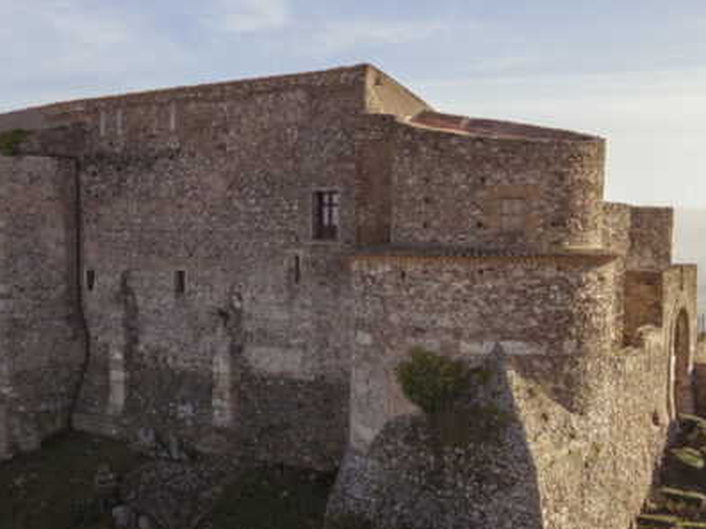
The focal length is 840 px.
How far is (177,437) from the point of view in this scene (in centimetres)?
2285

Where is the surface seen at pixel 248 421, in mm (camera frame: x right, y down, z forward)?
(-2758, 4131, 21885)

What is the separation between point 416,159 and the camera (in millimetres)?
17346

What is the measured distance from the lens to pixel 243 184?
71.8ft

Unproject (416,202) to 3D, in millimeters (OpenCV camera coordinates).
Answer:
(1243, -1251, 17294)

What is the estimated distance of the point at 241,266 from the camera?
22.0 meters

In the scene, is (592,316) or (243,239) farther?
(243,239)

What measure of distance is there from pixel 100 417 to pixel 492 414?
13411 millimetres

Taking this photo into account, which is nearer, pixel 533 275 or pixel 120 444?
pixel 533 275

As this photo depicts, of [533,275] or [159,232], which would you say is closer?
[533,275]

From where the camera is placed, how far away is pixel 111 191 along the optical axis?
79.8 feet

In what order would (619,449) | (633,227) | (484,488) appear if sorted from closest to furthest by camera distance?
(484,488)
(619,449)
(633,227)

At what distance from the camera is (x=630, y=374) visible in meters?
20.7

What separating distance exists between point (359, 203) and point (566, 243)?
5.34 m

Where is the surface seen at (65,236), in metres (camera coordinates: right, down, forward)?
(-8.68, -0.87, 24.72)

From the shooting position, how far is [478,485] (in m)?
15.7

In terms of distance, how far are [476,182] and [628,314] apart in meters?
10.2

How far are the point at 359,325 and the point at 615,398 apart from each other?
6.10 meters

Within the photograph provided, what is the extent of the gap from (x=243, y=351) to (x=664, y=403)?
40.0ft

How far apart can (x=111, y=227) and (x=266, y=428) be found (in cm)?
772

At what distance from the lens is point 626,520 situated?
64.3 ft

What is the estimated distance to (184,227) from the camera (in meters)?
22.9

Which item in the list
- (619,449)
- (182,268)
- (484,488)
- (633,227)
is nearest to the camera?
(484,488)
